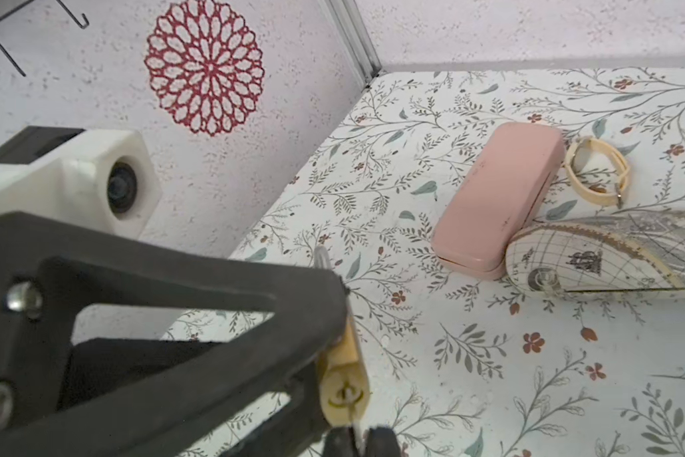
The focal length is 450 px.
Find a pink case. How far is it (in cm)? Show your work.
Position in the image: (497, 197)
Opposite edges: (458, 272), (535, 124)
Size in the image = √((535 - 458)² + (272 - 124)²) = 167 px
True size ≈ 16.5 cm
Distance from the camera = focal length × true size / size in the image = 450 × 16.5 / 167 = 44.5 cm
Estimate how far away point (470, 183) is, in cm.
43.3
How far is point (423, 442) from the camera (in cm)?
32.8
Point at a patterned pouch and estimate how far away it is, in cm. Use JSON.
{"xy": [684, 253], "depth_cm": 29.8}
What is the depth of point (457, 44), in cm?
67.0
